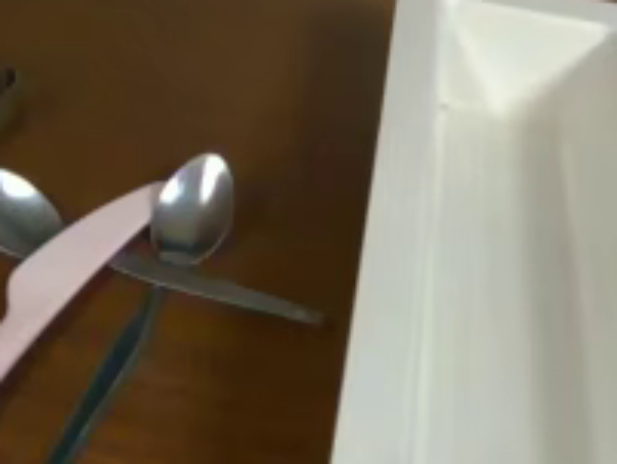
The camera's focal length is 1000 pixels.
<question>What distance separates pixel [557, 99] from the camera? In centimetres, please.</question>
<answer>Looks like 41.0 centimetres.</answer>
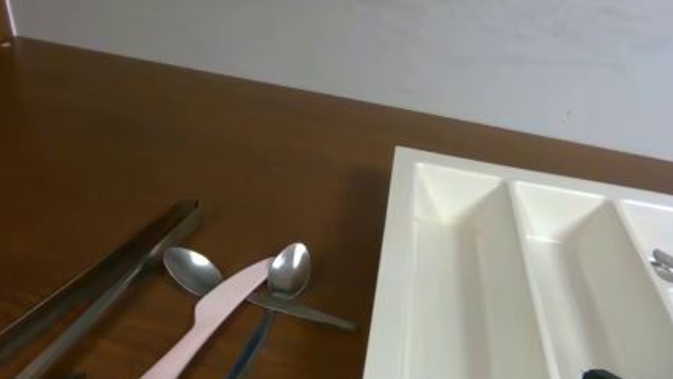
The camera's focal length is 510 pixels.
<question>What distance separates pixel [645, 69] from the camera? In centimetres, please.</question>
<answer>Looks like 54.2 centimetres.</answer>
